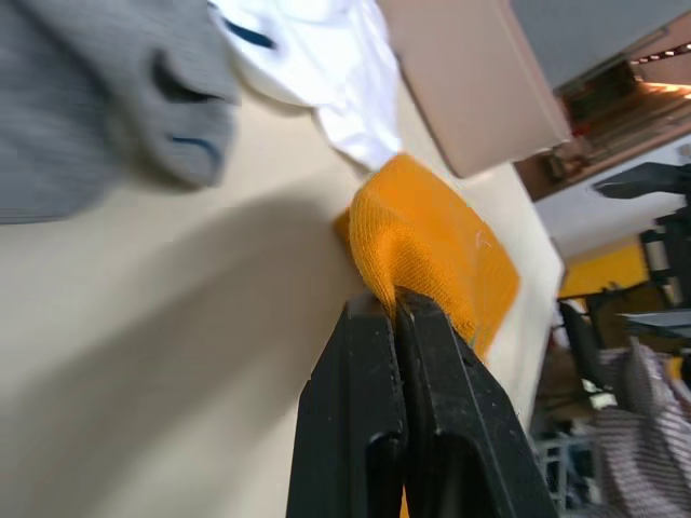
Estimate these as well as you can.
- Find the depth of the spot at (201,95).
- 0.173 m
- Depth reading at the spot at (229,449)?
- 0.135 m
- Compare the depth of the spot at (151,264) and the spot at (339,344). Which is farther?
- The spot at (151,264)
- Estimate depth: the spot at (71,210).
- 0.125 m
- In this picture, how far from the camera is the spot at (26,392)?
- 0.103 m
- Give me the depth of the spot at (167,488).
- 0.117 m
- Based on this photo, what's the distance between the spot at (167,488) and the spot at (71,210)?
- 0.085 m
